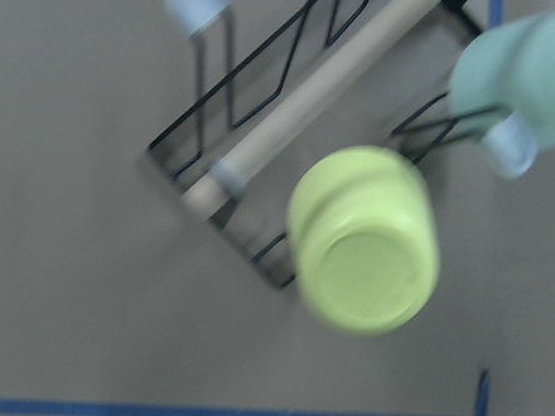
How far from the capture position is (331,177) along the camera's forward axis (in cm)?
29.8

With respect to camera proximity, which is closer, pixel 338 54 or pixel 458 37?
pixel 338 54

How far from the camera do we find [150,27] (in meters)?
0.408

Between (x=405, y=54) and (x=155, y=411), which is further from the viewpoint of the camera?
(x=405, y=54)

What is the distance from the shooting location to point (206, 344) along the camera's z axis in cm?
39.3

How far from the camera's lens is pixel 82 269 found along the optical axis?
0.386 meters

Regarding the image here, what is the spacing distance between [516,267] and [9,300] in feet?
1.151

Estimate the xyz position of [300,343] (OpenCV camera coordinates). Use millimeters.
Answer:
(16, 93, 402)

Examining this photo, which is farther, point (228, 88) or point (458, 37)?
point (458, 37)

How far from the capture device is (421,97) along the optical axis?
1.409 ft

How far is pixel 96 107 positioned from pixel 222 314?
6.54 inches

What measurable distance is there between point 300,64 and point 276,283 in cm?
15.4

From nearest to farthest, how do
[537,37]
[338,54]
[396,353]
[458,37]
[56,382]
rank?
[338,54] < [537,37] < [56,382] < [396,353] < [458,37]

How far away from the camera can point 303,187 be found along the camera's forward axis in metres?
0.316

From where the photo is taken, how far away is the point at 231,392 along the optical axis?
392mm

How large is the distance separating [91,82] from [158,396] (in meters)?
0.219

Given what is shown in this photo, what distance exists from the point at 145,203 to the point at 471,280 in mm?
233

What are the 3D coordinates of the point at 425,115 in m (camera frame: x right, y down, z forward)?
(0.104, -0.065, 0.426)

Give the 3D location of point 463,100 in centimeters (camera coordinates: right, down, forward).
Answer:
(10.4, -6.1, 34.3)

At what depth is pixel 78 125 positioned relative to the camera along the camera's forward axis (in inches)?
15.51

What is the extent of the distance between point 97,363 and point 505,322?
0.283 meters

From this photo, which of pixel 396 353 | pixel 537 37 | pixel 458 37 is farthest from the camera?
pixel 458 37

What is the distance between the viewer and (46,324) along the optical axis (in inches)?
14.93
